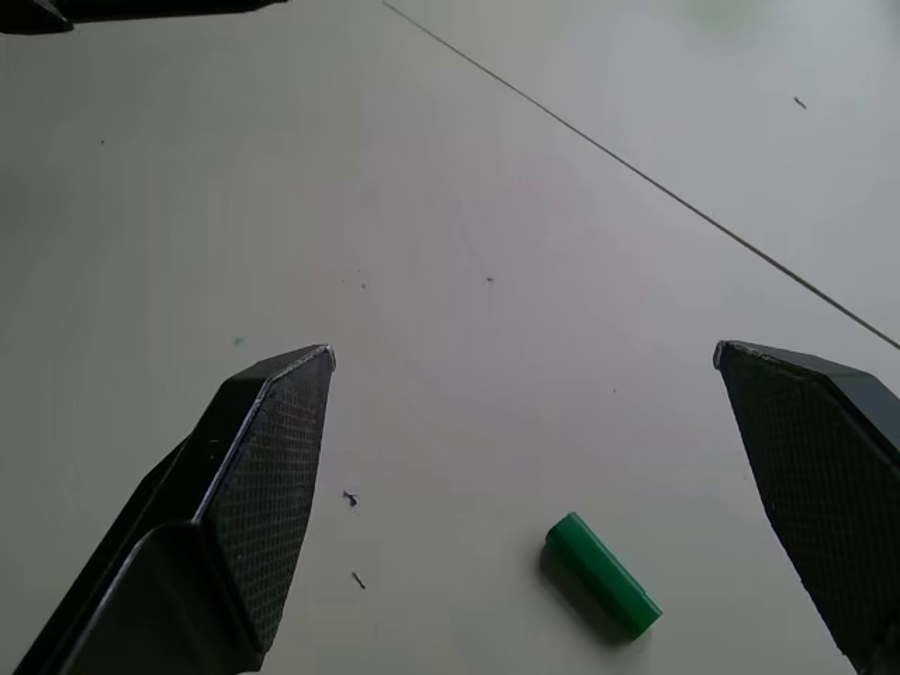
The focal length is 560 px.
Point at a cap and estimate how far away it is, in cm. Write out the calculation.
Position in the image: (601, 575)
Edge pixels: (588, 588), (618, 561)
Size in the image = sqrt((618 - 588)^2 + (588 - 561)^2) = 40 px
Actual size ≈ 1.1 cm
Distance = focal length * actual size / size in the image = 560 * 1.1 / 40 = 15.4 cm
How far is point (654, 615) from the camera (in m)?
0.139
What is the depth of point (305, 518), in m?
0.088
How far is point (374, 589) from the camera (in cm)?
14.6
